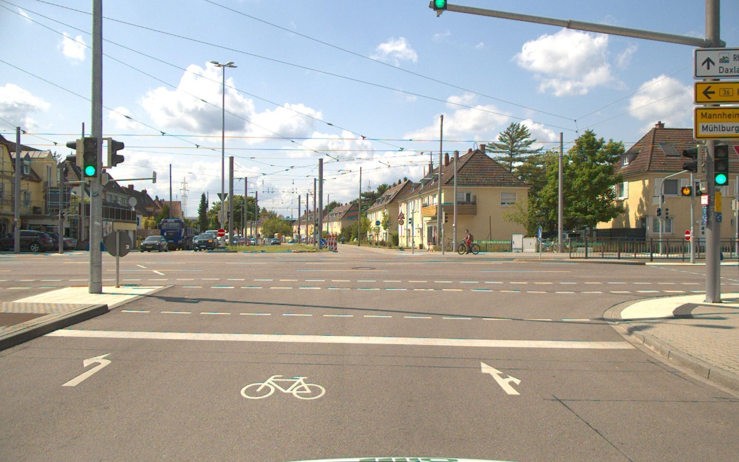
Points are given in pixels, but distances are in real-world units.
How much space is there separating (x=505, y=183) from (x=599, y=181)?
17253 mm

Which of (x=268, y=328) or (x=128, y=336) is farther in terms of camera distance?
(x=268, y=328)

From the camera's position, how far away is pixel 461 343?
28.4ft

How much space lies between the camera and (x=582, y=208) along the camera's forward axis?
50957 mm

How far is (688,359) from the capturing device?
7.53 m

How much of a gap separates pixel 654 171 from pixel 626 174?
3116 mm

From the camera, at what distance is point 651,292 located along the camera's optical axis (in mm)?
15201

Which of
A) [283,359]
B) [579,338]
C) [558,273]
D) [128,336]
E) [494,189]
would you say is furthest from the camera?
[494,189]

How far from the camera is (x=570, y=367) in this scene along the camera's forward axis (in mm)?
7225

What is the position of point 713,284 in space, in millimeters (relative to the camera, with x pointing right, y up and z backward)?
(9282, -1489, -17053)

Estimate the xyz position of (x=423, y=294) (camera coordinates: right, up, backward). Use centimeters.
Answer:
(110, -147, -1416)

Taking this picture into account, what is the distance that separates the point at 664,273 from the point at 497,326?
12.2 m

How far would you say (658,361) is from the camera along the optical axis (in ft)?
25.1

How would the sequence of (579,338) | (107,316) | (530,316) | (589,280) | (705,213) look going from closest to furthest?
(579,338) < (107,316) < (530,316) < (589,280) < (705,213)

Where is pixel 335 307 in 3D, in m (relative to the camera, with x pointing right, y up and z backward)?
(-0.76, -1.46, -11.90)

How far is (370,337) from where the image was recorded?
28.9ft

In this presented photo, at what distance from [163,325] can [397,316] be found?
3.92 metres

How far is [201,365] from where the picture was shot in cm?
694

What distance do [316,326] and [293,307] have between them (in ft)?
7.10

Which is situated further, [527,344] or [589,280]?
[589,280]

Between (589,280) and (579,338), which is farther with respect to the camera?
(589,280)

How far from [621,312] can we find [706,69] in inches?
207

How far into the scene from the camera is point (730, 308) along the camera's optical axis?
1206 cm
